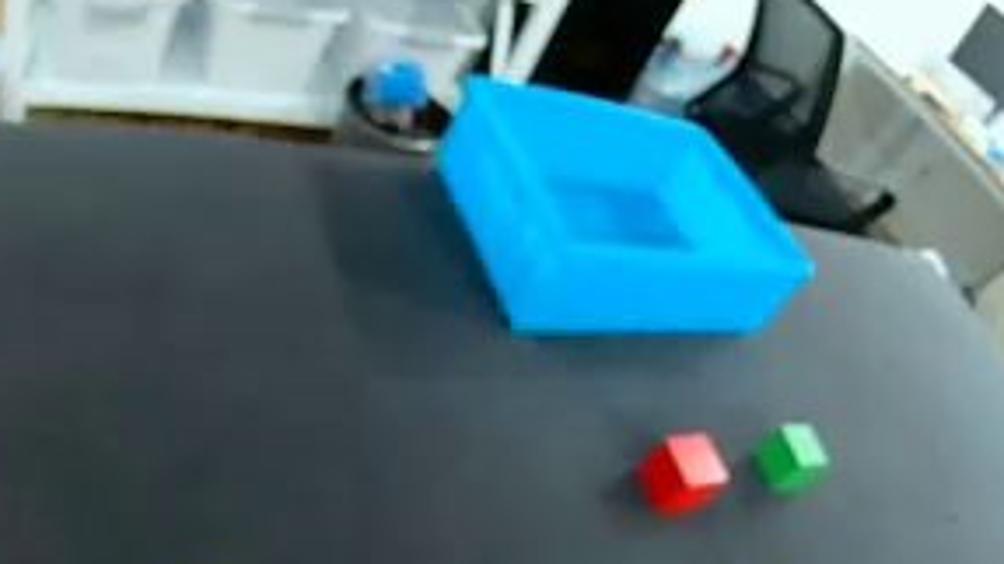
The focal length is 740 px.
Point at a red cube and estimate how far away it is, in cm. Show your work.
Pixel: (683, 471)
Opposite edges: (645, 491), (720, 453)
Apparent size = sqrt((720 - 645)^2 + (491 - 453)^2) = 84 px
True size: about 4.5 cm
Distance from the camera = focal length * true size / apparent size = 740 * 4.5 / 84 = 39.6 cm
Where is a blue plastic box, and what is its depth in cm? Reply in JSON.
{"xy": [613, 218], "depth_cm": 55.8}
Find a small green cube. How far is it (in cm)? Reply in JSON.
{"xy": [792, 457], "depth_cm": 41.5}
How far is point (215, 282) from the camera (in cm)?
34.9
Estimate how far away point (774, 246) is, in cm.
51.0
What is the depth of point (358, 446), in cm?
32.3
